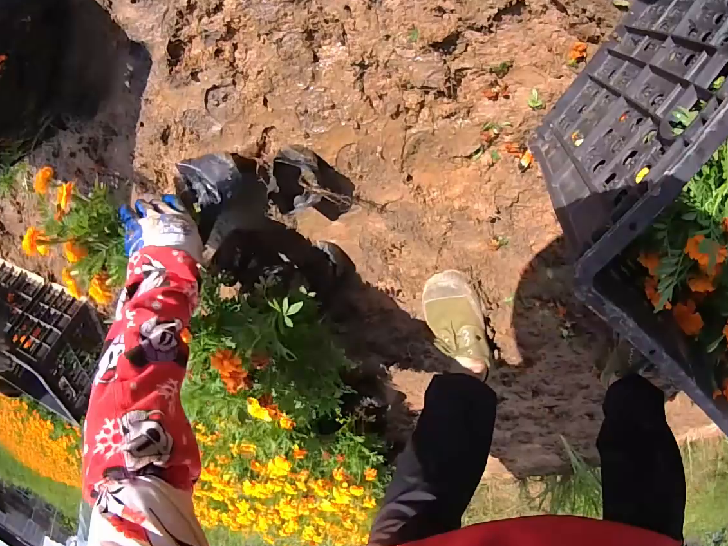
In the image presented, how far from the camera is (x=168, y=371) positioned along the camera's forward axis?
30.3cm

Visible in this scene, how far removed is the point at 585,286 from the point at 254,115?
1.450 ft

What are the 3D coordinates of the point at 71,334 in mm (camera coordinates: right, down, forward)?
(-769, 133, 820)

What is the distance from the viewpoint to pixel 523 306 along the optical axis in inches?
23.53

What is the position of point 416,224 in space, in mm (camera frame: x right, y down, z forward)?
(73, -69, 550)

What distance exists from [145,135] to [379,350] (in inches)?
22.41

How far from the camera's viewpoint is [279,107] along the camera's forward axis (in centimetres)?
47.4

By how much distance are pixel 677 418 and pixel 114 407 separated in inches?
41.07

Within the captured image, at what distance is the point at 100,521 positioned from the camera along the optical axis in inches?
6.90

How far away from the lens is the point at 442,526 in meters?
0.46

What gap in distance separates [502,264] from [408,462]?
31.8cm

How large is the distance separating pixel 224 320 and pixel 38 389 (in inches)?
38.51

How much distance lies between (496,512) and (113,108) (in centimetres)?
137.1

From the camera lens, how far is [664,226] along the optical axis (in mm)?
225

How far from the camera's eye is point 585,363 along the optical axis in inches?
25.42

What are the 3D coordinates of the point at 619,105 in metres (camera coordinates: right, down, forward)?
(0.227, -0.159, 0.279)

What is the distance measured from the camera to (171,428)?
0.27 metres

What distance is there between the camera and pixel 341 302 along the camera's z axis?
2.029ft
